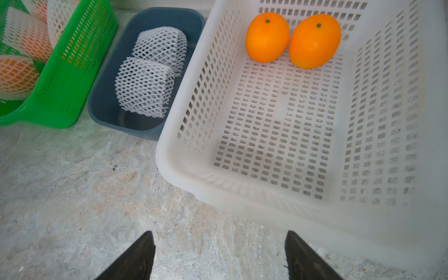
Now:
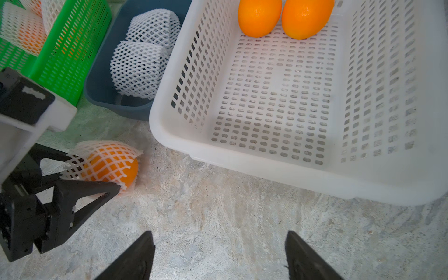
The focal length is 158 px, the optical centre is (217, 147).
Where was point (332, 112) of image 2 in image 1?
[333, 146]
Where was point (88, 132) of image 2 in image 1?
[89, 145]
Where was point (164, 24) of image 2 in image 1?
[171, 43]
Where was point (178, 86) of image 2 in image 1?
[185, 118]
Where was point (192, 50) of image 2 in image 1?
[200, 80]
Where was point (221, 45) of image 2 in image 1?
[228, 70]
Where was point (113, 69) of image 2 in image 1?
[118, 86]
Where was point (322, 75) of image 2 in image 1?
[326, 107]
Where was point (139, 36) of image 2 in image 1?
[146, 53]
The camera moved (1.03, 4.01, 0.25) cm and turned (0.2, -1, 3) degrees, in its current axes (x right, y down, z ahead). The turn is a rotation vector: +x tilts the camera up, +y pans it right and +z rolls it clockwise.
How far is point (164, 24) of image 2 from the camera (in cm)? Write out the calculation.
Same point in image 1: (171, 43)
Lens distortion: small, but non-square pixels can throw off triangulation
Depth by eye ≈ 29.9 cm
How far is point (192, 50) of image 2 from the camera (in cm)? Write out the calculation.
Same point in image 1: (200, 80)
Lens distortion: small, but non-square pixels can throw off triangulation
Depth by eye ≈ 21.4 cm
